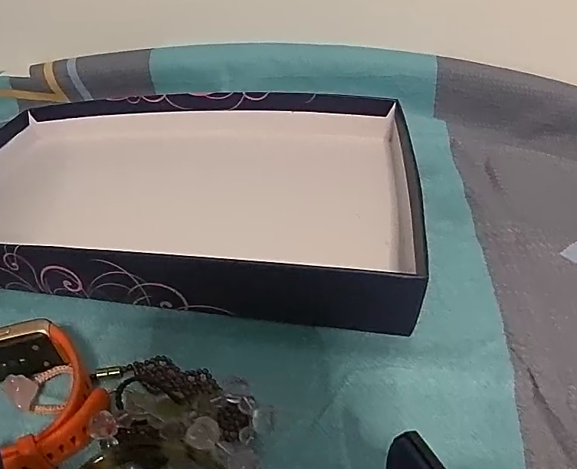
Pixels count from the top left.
> i need the depth for the spot at (556,435)
I need it in metres.
0.143 metres
> Tell me the distance between the spot at (252,127) and the spot at (342,384). I need it in metres.
0.214 metres
> Is it the case that the spot at (356,455) lies farther from the camera than the spot at (423,273)? Answer yes or no.
no
> If you measured from the camera, would the spot at (195,4) or the spot at (549,184) be closer?
the spot at (549,184)
> How far is the spot at (252,127) from where the picture was taken? I need it in metres.
0.330 metres
> For this image, determine the depth of the spot at (342,384). I need it in metres.
0.165 metres
> What's the as-the-crow-flies distance from the spot at (356,455) to the spot at (423,273)? I need it in metres.
0.069 metres
